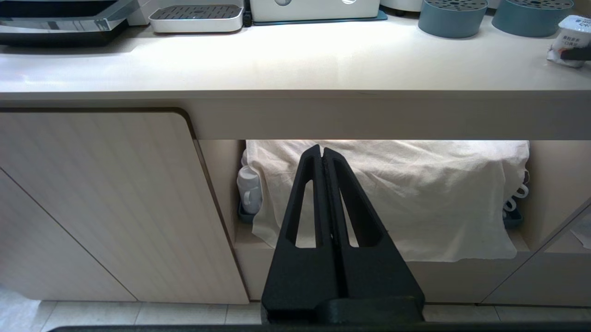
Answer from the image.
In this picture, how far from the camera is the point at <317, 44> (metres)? 0.57
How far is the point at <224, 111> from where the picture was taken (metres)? 0.50
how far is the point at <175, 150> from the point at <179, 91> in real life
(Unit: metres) 0.12
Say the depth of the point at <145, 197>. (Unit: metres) 0.65
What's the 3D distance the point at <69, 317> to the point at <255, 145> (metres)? 1.00
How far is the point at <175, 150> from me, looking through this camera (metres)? 0.55
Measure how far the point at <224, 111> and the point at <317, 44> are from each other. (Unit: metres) 0.23
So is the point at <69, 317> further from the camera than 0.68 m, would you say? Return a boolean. True
